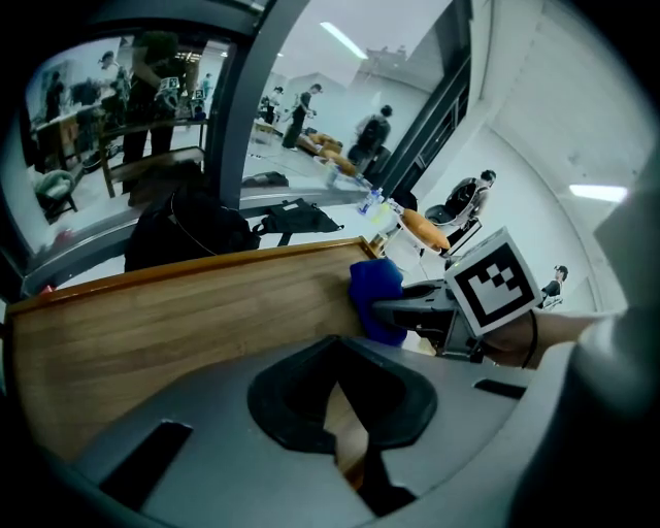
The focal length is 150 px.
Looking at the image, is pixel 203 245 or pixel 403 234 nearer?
pixel 203 245

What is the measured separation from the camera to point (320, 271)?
23.8cm

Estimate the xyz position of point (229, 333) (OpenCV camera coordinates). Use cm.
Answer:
(-10.7, 7.3, 13.4)

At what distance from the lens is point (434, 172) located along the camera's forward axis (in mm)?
1964

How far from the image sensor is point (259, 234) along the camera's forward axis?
0.591m

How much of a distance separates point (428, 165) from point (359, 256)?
8.531 feet

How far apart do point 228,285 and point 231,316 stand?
3.7 centimetres

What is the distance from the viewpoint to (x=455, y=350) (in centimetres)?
11.9

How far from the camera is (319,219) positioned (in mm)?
771

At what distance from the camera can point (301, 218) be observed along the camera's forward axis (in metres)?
0.711

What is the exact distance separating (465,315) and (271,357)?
0.477 feet

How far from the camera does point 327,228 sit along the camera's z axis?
2.669ft

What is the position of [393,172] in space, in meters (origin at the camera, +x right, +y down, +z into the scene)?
(0.653, -0.984, 1.519)

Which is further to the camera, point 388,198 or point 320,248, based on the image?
point 388,198

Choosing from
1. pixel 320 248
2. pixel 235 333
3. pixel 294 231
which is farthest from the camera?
pixel 294 231

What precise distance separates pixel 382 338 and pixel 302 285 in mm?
134

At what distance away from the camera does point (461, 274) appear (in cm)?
10.6

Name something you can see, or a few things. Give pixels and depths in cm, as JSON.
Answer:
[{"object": "cloth", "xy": [377, 294], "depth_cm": 21.1}]
